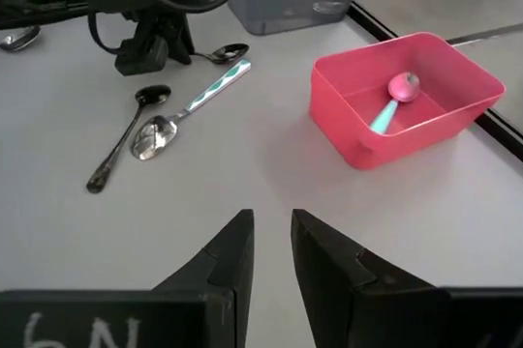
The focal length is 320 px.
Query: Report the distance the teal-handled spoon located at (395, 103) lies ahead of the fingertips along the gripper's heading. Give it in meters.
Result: Looks like 0.286 m.
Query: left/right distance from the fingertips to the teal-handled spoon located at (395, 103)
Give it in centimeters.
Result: It comes to 16.5 cm to the right.
